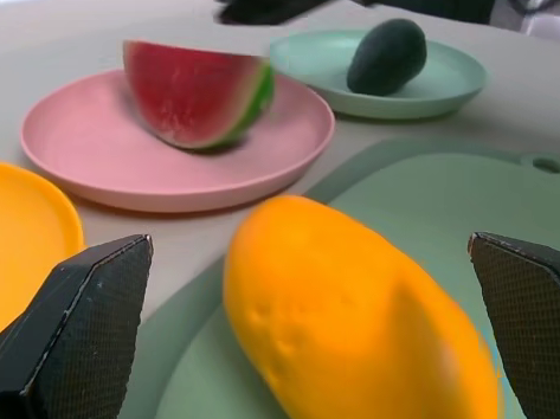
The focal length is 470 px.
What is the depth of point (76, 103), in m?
0.331
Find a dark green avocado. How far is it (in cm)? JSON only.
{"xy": [386, 53], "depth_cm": 36.5}
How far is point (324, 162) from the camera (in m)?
0.293
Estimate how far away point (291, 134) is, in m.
0.316
